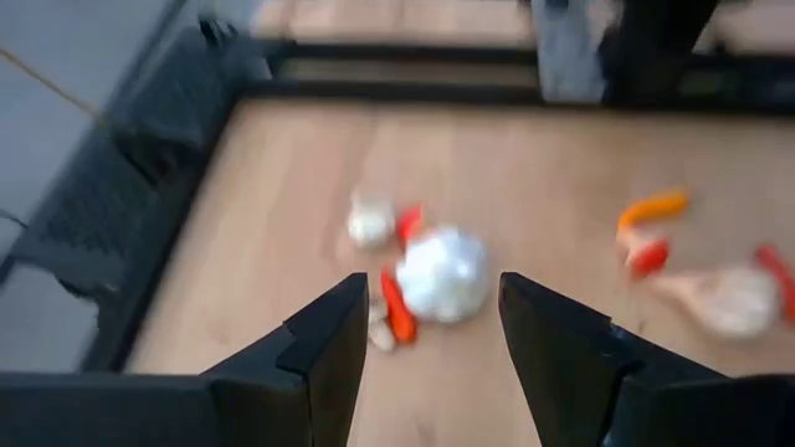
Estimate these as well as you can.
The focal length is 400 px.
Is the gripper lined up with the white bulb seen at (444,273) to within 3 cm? Nope.
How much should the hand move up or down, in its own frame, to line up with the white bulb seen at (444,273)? It's 2.2 in down.
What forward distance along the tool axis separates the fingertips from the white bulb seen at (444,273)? That'd be 5.0 in.
